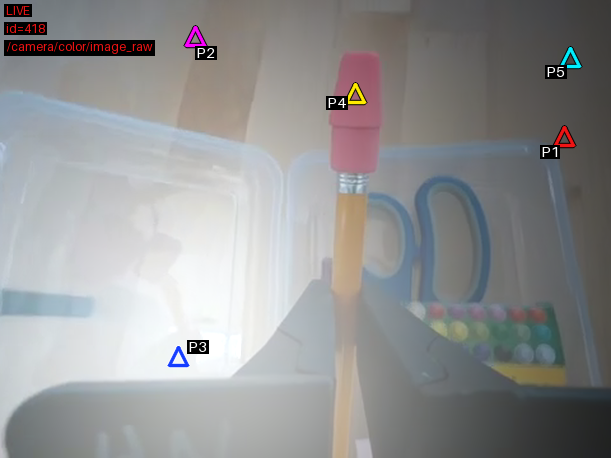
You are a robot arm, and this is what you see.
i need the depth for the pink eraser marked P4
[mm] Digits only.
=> 87
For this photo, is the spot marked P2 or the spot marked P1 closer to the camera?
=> spot marked P1
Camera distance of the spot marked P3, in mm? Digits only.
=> 223
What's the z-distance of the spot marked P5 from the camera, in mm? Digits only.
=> 245
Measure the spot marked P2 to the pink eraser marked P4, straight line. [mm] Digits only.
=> 253
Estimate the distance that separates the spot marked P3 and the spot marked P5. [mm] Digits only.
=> 288
